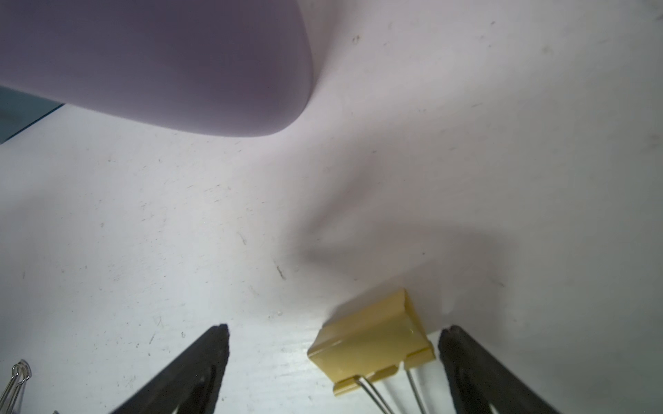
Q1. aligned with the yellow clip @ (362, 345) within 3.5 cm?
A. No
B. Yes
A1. B. Yes

